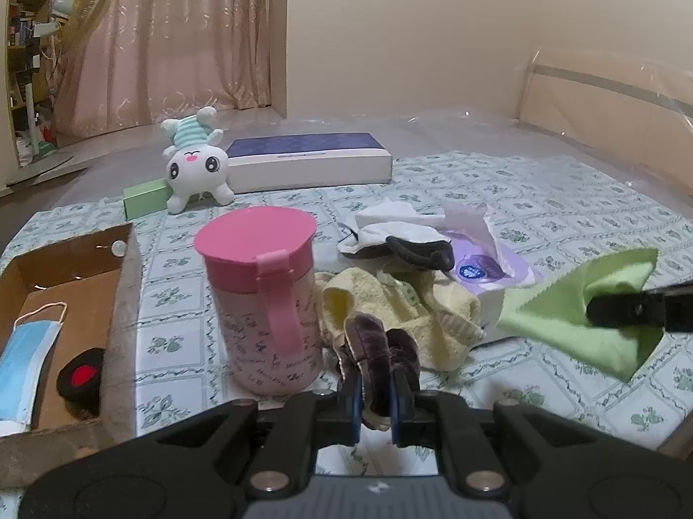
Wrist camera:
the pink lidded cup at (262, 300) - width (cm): 8
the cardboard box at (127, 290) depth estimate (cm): 33
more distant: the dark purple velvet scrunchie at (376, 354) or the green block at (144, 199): green block
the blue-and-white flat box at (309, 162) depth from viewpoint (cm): 68
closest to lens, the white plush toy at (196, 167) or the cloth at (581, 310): cloth
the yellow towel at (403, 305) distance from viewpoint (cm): 33
